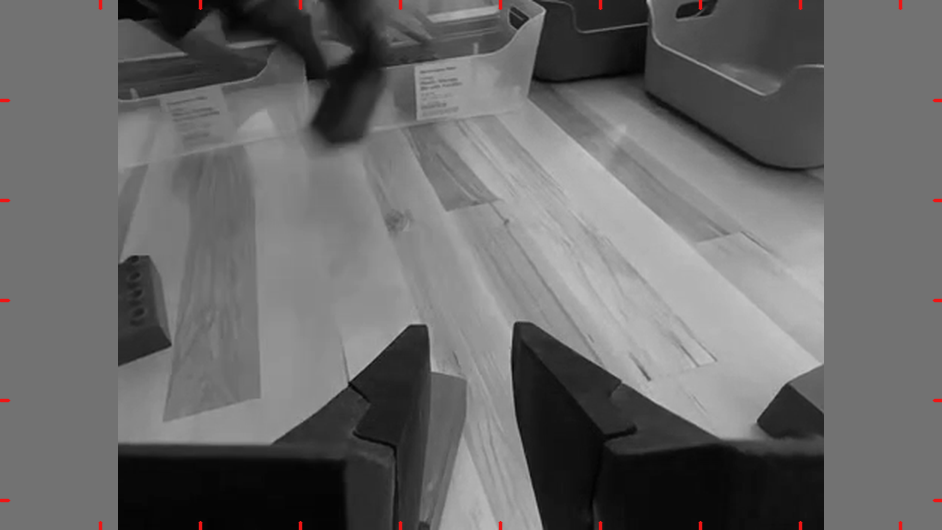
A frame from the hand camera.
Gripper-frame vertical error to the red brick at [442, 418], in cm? down by 6.6 centimeters
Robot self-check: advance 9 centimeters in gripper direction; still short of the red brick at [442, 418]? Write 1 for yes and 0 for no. 0
